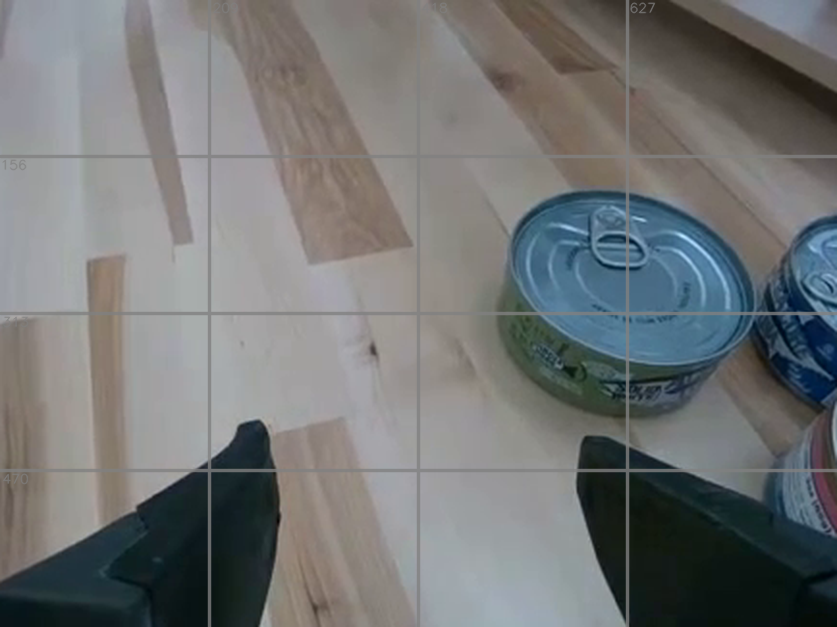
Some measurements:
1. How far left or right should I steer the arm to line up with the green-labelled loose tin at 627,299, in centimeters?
7.5 cm right
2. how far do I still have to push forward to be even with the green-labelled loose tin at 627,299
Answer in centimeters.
11.1 cm
